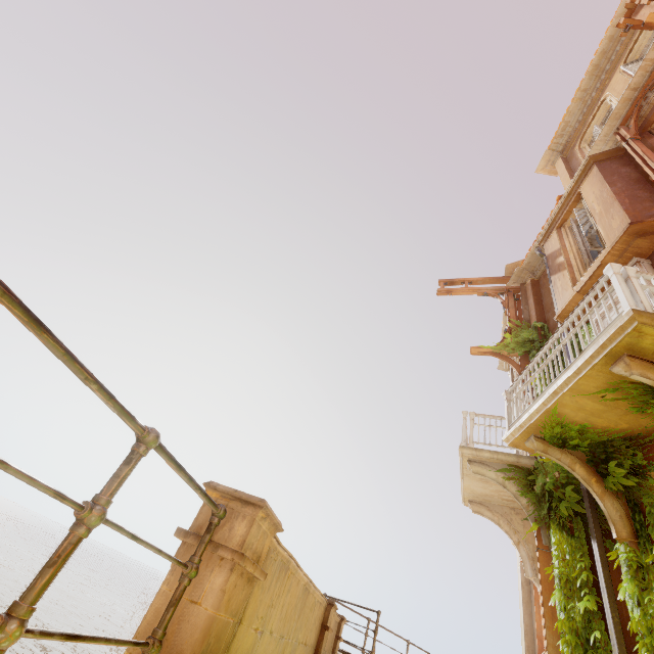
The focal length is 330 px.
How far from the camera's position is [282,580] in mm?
3488

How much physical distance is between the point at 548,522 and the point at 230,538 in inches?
304

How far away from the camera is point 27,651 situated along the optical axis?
29.4 meters

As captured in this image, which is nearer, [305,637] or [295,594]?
[295,594]

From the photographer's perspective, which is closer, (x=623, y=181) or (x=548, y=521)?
(x=548, y=521)

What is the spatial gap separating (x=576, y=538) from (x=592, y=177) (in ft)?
29.6

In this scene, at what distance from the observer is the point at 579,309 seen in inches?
208

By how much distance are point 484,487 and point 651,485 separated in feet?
16.4

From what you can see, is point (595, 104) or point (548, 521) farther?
point (595, 104)

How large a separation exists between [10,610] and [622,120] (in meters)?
13.5

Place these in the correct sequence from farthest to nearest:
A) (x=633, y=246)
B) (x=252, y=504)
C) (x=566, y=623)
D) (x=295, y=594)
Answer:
(x=633, y=246) > (x=566, y=623) > (x=295, y=594) > (x=252, y=504)

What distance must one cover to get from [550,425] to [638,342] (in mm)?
2127

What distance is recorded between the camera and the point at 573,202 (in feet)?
32.5

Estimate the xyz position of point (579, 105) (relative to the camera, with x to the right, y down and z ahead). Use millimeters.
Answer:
(9070, -7934, 11727)

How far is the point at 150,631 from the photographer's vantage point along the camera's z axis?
2.02 metres

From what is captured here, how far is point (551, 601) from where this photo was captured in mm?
5895

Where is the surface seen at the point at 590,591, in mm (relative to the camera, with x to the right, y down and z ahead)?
(4429, 4446, 5504)

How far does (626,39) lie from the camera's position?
10094 mm

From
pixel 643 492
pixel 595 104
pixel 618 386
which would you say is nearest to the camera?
pixel 618 386

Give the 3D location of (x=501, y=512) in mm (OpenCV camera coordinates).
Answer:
(5149, 5481, 9664)

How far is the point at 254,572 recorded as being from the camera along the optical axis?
241 cm

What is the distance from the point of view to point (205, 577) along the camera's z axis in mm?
2186

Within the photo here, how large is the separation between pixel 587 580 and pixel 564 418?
115 inches
